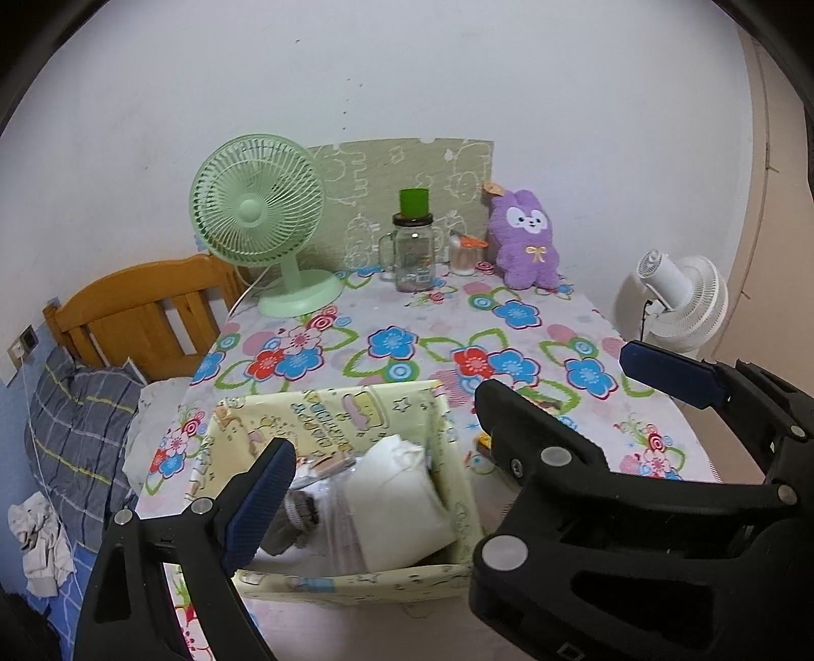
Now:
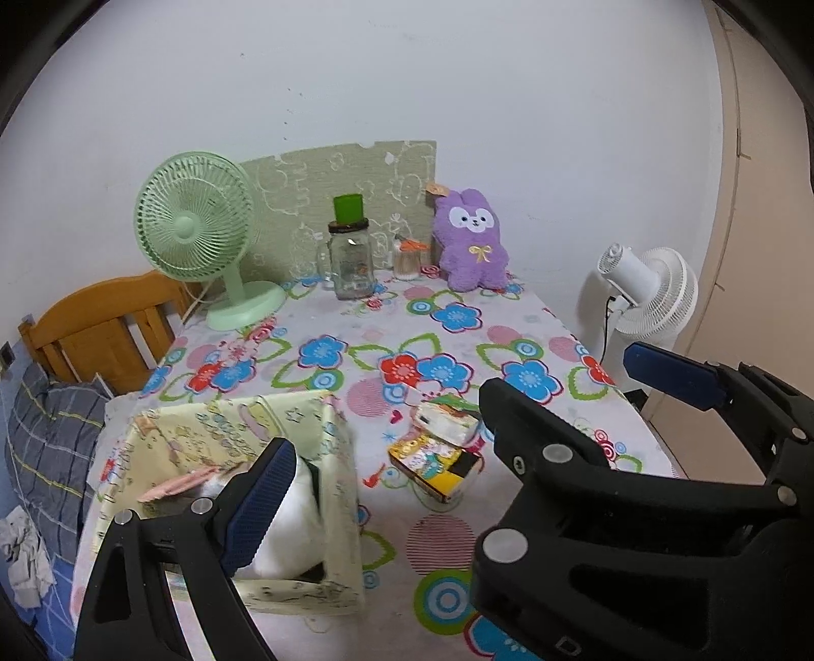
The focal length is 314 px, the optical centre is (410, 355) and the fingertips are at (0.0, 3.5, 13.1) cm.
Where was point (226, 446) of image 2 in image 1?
[317, 436]
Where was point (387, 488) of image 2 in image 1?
[476, 475]
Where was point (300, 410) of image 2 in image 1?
[409, 400]
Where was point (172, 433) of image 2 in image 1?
[254, 423]
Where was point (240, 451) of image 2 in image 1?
[333, 441]
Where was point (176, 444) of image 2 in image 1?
[256, 434]
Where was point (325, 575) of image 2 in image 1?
[460, 559]
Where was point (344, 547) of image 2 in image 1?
[479, 531]
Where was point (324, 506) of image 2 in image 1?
[455, 491]
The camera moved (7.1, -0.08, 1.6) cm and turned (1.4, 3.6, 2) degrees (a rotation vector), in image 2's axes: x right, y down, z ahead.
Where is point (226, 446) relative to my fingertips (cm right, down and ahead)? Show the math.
Match in image 1: (317, 436)
Lens distortion: too large to triangulate
Depth by eye: about 24.0 cm
Right of the camera: about -16.7 cm
Down from the camera: about 8.2 cm
Offset = (right, down, depth) - fingertips = (-16.7, 8.2, 24.0) - (0.0, 3.5, 13.1) = (-16.7, 4.7, 10.9) cm
Between the fingers? no
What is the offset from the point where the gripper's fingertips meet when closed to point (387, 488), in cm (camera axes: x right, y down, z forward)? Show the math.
Match in image 1: (476, 475)
Lens distortion: too large to triangulate
Depth by eye: about 27.0 cm
Right of the camera: about -2.1 cm
Down from the camera: about 12.3 cm
Offset = (right, down, depth) - fingertips = (-2.1, 12.3, 27.0) - (0.0, 3.5, 13.1) = (-2.1, 8.8, 13.9) cm
Between the fingers? no
